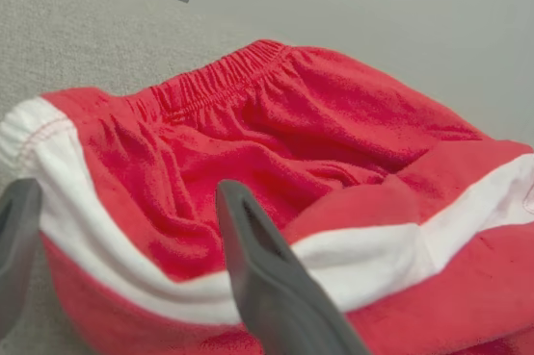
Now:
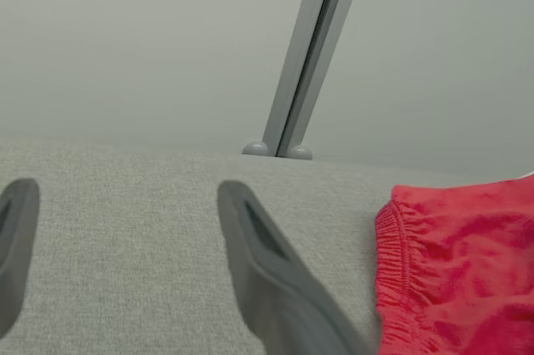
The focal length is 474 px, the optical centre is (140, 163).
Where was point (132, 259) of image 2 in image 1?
out of view
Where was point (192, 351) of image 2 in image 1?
out of view
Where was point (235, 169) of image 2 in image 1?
out of view
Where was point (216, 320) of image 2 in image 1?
out of view
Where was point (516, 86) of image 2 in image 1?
out of view
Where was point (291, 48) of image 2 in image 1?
out of view
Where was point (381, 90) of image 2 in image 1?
out of view
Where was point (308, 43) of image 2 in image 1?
out of view
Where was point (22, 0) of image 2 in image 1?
out of view
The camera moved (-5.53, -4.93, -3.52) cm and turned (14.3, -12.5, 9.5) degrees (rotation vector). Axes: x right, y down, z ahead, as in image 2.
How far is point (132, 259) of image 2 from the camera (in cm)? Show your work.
In image 1: out of view, so can't triangulate
Estimated depth: about 27.5 cm
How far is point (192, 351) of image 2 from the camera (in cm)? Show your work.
In image 1: out of view, so can't triangulate
Estimated depth: about 22.2 cm
